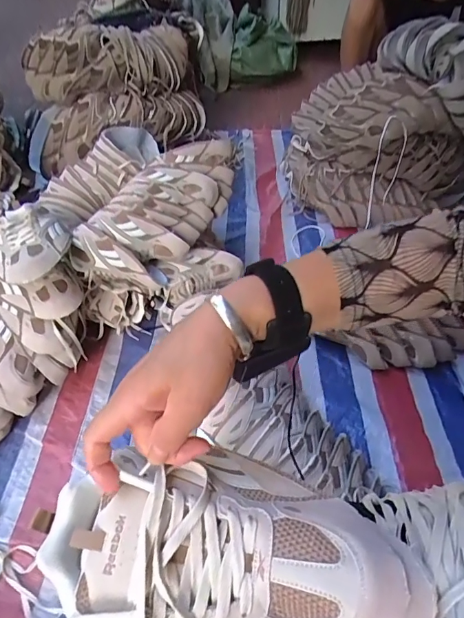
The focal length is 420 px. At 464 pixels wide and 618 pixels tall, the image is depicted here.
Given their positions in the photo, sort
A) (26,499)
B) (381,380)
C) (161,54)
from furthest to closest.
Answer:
(161,54)
(381,380)
(26,499)

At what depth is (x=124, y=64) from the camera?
4.060ft

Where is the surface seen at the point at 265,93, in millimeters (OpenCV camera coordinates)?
(164, -1061, 2085)

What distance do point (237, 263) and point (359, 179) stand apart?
48.3 cm

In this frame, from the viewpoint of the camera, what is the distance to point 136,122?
1318 millimetres

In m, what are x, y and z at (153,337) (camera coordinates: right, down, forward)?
(-0.204, 0.074, 1.097)

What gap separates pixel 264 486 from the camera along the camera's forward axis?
325mm

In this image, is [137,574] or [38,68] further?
[38,68]

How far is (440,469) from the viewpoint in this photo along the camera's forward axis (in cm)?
79.2

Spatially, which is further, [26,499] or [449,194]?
[449,194]

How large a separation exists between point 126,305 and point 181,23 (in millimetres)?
1014

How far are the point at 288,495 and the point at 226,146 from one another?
99.6 centimetres

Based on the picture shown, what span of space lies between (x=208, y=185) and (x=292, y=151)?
0.532 m

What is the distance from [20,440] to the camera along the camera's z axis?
871 millimetres

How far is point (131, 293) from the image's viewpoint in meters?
1.033

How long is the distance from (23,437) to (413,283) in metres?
0.850

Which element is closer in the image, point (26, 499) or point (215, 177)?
point (26, 499)

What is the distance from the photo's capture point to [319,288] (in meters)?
0.307

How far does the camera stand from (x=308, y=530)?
0.925ft

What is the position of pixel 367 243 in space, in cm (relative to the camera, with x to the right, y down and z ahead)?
(9.8, -4.8, 30.8)

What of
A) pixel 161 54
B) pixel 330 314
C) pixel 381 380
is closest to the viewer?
pixel 330 314

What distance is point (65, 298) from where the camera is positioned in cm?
85.7

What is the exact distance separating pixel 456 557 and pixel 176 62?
144.7 centimetres
